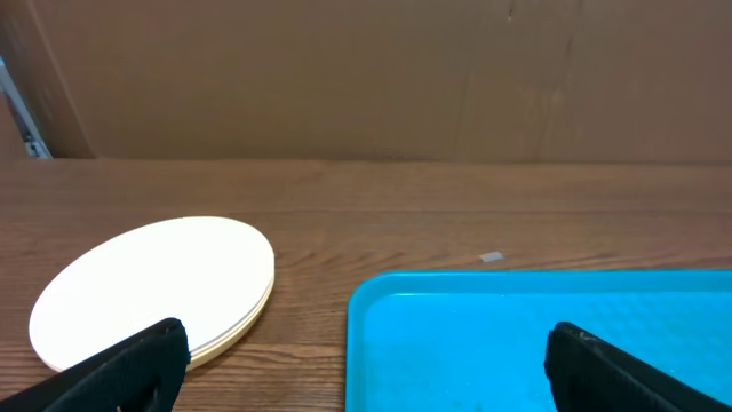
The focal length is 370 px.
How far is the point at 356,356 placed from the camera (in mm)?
275

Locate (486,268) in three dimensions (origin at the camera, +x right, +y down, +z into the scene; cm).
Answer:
(12.2, 6.3, 38.3)

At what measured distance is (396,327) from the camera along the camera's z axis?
31.1 centimetres

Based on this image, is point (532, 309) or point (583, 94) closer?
point (532, 309)

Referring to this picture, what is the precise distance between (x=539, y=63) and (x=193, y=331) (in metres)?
0.56

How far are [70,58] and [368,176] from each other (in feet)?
1.62

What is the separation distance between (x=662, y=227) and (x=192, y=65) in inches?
26.51

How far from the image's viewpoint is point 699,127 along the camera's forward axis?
610 millimetres

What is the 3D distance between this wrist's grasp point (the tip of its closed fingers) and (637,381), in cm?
5.7

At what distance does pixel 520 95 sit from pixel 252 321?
50.2 cm

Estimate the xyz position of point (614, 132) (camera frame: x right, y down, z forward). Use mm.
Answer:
(407, -124, 608)

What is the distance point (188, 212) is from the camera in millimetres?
469

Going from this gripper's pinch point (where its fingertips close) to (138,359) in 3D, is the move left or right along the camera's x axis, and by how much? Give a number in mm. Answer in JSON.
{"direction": "left", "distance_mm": 46}

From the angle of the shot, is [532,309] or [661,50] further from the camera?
[661,50]

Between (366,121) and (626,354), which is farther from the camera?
(366,121)

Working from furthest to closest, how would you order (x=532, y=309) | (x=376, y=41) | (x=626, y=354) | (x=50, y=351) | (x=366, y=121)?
(x=366, y=121) > (x=376, y=41) > (x=532, y=309) > (x=50, y=351) > (x=626, y=354)

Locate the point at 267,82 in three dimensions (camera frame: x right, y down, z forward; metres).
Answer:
(-0.151, -0.186, 0.553)

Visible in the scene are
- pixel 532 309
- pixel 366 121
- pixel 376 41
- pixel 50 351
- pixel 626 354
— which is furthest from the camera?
pixel 366 121

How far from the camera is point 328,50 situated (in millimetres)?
529

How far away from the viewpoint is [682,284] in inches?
13.91

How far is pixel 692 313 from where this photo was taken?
33.0 cm

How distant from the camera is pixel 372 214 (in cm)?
47.1

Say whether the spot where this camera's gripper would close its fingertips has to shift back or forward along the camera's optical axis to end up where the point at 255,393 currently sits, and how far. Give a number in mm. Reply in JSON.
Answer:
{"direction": "forward", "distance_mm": 163}

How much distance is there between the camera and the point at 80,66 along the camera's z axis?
1.867 ft

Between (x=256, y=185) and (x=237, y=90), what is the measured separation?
0.15 m

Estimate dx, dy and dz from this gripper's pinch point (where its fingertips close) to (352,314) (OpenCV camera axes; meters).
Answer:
(-0.012, 0.054, 0.210)

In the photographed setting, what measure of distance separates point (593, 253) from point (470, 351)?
0.21 metres
